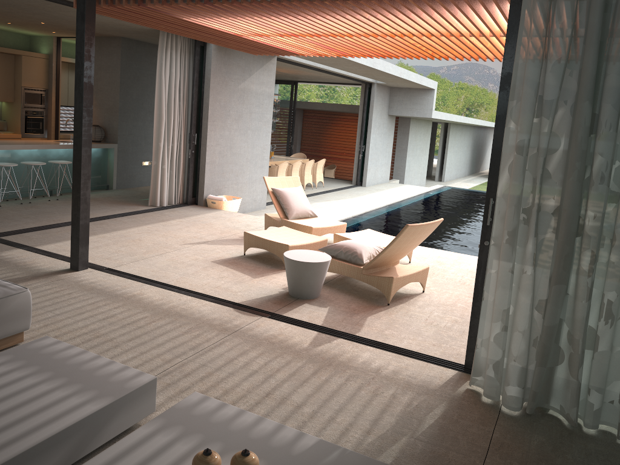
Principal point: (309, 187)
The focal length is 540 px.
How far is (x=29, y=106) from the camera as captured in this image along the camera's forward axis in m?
10.9

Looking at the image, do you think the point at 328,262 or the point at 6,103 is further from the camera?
the point at 6,103

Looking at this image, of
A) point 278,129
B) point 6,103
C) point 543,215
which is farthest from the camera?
point 278,129

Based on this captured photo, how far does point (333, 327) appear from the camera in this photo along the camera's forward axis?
4535 mm

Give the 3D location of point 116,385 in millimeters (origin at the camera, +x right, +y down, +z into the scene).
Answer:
(-1013, 1038, 2801)

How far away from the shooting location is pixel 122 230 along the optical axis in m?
7.30

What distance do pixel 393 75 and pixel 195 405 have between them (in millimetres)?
12031

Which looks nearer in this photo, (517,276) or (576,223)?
(576,223)

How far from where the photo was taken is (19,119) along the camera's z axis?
35.5ft

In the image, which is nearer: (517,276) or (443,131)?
(517,276)

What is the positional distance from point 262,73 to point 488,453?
8.96m

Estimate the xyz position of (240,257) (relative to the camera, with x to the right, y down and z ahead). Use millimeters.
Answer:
(-848, 842, 6489)

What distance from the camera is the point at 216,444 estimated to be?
238cm

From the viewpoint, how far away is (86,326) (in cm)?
409

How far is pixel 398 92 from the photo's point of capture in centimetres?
1777

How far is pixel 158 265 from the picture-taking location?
5.87m

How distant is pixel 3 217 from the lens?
24.4ft

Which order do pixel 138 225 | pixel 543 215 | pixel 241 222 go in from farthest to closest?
1. pixel 241 222
2. pixel 138 225
3. pixel 543 215

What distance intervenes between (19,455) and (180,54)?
25.8ft

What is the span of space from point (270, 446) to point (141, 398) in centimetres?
84

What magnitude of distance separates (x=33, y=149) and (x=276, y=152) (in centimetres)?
1098

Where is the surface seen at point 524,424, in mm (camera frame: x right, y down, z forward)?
(1294, 1426, 3225)

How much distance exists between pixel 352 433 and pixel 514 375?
1.11 m
